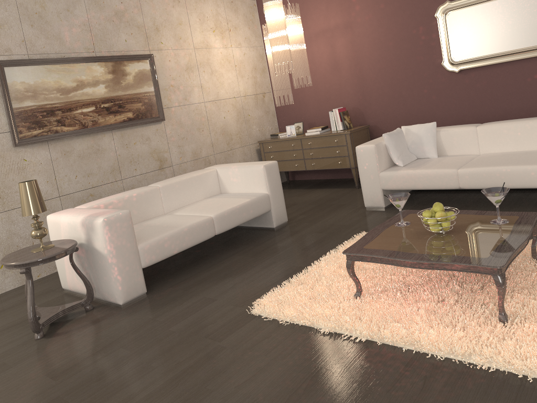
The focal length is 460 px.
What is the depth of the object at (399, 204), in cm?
297.7
